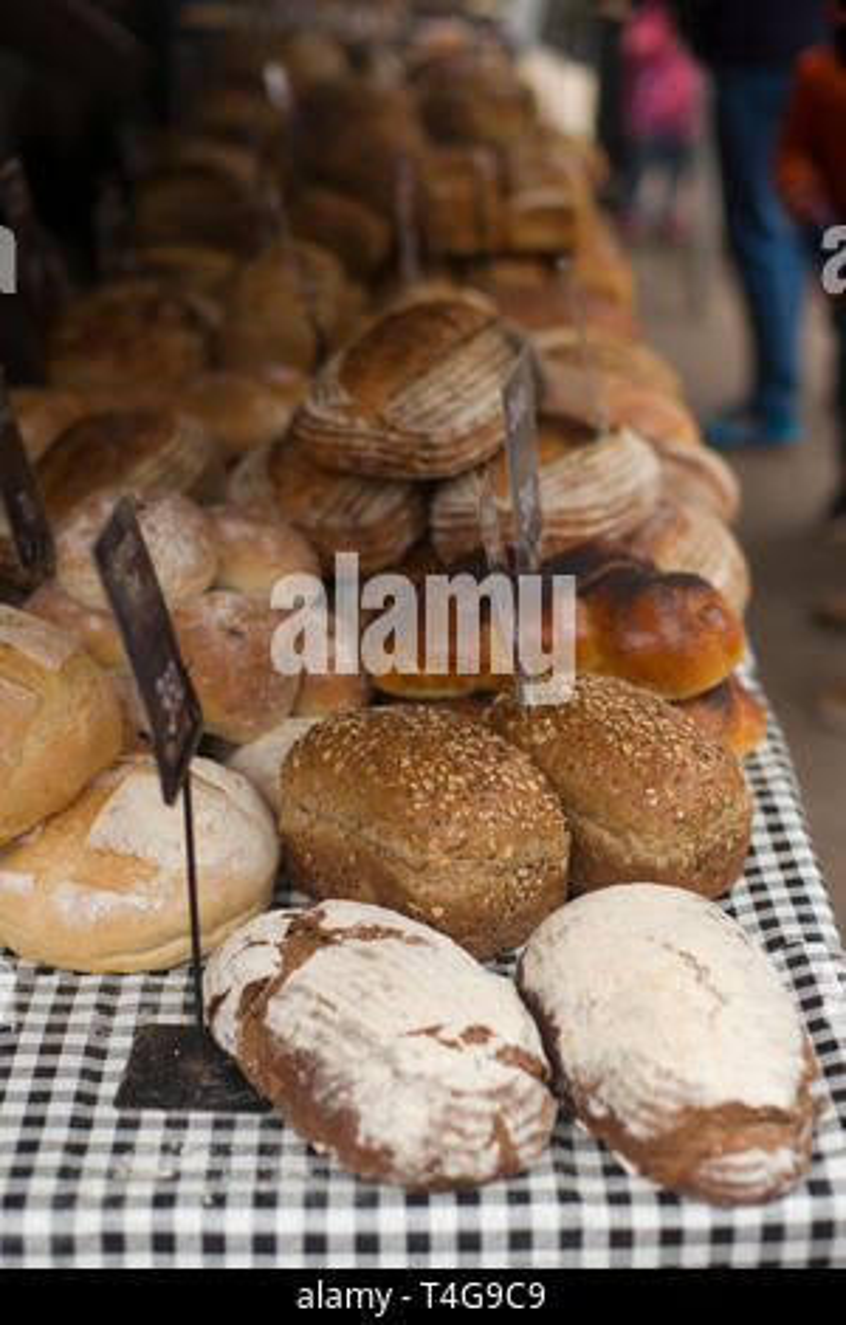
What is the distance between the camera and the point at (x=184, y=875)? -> Roughly 151.3 centimetres.
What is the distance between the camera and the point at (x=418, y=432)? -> Roughly 186.3 centimetres.
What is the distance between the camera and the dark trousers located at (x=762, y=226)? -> Roughly 419.0 centimetres.
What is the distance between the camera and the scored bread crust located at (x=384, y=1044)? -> Roughly 130.3 centimetres.
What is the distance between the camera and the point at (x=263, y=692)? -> Roughly 170.5 centimetres.
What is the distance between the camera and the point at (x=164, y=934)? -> Roughly 151.1 centimetres.
